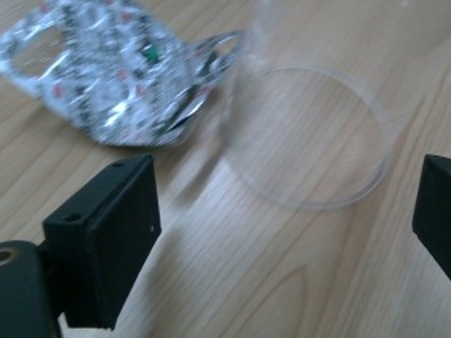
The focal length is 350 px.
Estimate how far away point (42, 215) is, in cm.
11.6
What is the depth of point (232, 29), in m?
0.16
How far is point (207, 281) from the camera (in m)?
0.11
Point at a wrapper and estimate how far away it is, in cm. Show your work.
Location: (107, 71)
Edges: (9, 29), (206, 99)
Apparent size = √((206 − 9)² + (99 − 29)²) = 209 px
Physical size ≈ 7.6 cm
Depth = focal length × physical size ÷ apparent size = 350 × 7.6 ÷ 209 = 12.7 cm
